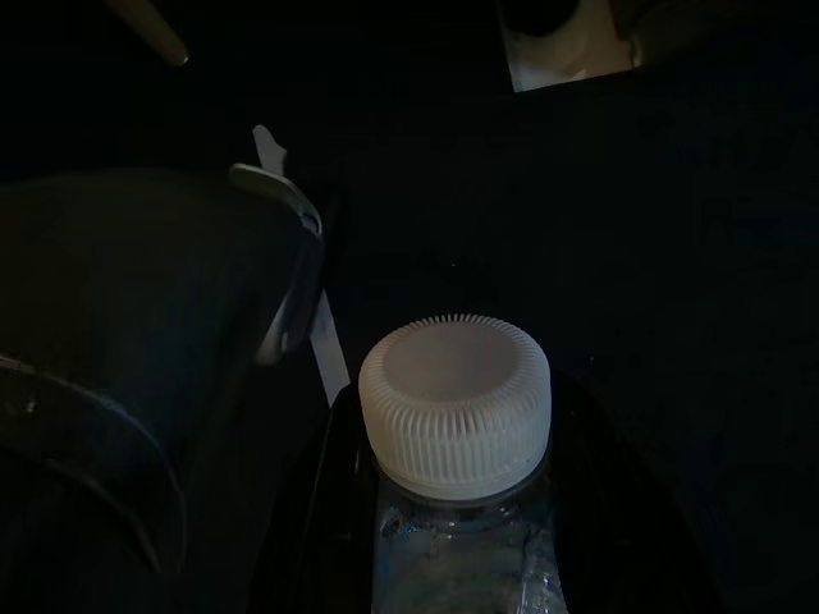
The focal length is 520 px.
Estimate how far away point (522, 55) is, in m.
0.599
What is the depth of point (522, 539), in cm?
7.0
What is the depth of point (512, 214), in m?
0.619
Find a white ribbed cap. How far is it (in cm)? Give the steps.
Position in the image: (456, 386)
Edge pixels: (362, 408), (550, 408)
Span in the image = 550 − 362 = 188 px
True span ≈ 2.6 cm
Distance = focal length × true span / span in the image = 520 × 2.6 / 188 = 7.2 cm
